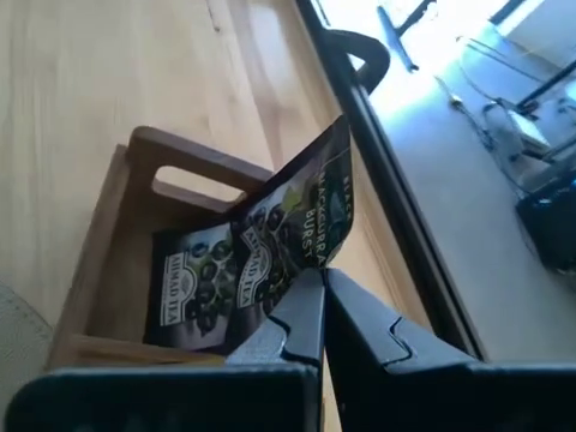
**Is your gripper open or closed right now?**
My gripper is closed, or nearly so, with its fingertips together at a sachet.

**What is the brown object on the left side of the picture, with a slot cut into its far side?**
A wooden box

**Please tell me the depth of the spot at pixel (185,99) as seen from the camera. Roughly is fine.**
Roughly 27 cm

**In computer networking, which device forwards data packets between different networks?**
A router

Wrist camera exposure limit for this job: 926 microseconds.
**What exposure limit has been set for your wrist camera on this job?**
926 microseconds

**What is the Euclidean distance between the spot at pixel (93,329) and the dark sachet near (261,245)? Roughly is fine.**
Roughly 9 cm

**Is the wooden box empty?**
No, there is a dark sachet inside it.

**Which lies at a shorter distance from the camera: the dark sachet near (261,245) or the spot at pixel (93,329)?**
The dark sachet near (261,245)

